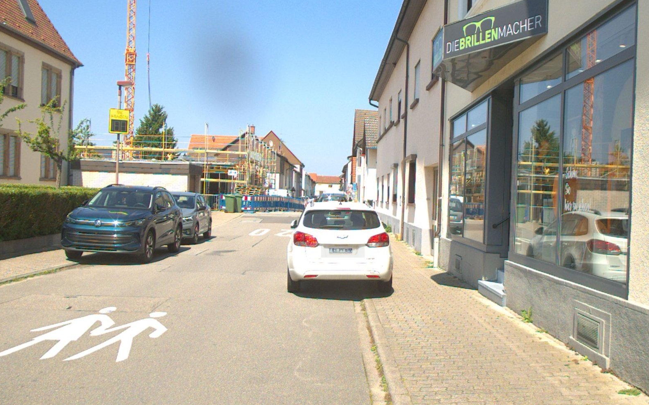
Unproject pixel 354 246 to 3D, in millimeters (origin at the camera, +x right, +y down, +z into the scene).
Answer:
(472, 661, 10553)

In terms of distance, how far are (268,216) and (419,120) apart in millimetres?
20303

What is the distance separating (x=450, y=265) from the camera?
1428 cm

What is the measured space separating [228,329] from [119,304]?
219 centimetres

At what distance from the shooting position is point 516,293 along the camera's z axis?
9.08 metres

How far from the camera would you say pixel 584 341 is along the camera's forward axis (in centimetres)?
654

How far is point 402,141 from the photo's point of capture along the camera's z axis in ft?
82.2

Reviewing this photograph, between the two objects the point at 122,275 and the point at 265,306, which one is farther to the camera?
the point at 122,275

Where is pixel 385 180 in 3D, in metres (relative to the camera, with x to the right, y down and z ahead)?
(3.05, -1.05, 32.84)

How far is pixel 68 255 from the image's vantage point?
15046mm

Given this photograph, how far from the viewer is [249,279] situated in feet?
41.6

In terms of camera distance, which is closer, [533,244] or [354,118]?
[533,244]

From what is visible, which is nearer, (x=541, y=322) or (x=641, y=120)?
(x=641, y=120)

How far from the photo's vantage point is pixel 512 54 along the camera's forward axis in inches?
382

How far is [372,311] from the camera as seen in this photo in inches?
367

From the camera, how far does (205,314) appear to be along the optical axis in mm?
8806

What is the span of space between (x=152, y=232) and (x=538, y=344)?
34.0 ft

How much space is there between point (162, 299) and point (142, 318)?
1.51 m

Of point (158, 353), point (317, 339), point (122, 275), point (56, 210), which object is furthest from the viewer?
point (56, 210)

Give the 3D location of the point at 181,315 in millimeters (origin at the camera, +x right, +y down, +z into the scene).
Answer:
(-1860, 1408, 8720)

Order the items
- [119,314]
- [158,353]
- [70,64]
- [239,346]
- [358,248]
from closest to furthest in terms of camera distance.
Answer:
[158,353] → [239,346] → [119,314] → [358,248] → [70,64]

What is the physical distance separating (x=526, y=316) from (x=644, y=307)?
10.5 ft

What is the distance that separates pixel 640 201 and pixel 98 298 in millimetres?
7600
